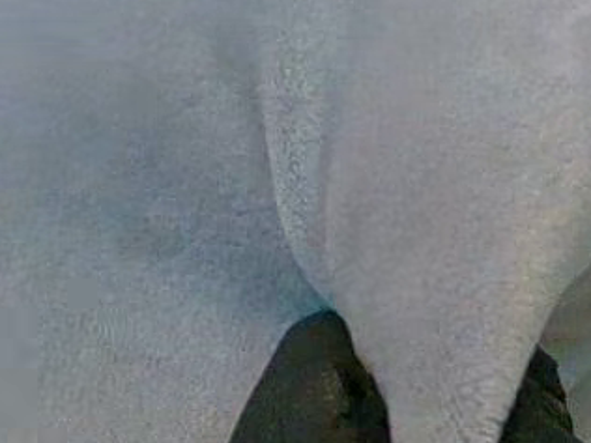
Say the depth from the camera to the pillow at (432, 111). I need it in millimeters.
82 millimetres

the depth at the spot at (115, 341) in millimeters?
104 millimetres

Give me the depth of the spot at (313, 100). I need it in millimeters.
98 millimetres

